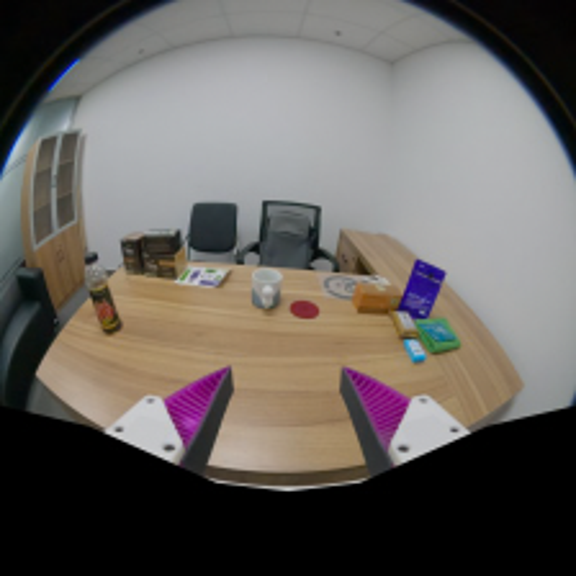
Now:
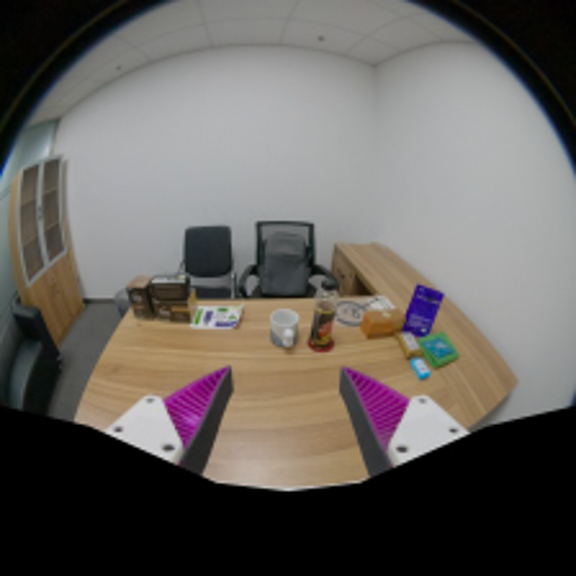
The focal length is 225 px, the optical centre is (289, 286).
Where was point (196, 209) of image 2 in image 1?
[206, 186]
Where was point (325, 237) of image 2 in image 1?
[333, 225]
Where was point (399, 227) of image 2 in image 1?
[408, 218]
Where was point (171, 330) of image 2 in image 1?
[155, 284]
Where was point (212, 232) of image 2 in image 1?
[218, 208]
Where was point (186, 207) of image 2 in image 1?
[196, 183]
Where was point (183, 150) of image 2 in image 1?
[198, 129]
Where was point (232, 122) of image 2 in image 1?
[248, 105]
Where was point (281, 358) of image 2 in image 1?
[259, 319]
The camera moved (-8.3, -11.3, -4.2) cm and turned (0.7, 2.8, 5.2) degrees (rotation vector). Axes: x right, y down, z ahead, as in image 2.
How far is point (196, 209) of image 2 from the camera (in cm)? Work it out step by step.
Match in image 1: (206, 186)
Lens distortion: too large to triangulate
Estimated depth ~ 172.2 cm
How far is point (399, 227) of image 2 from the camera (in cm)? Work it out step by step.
Match in image 1: (408, 218)
Lens distortion: too large to triangulate
Estimated depth ~ 153.5 cm
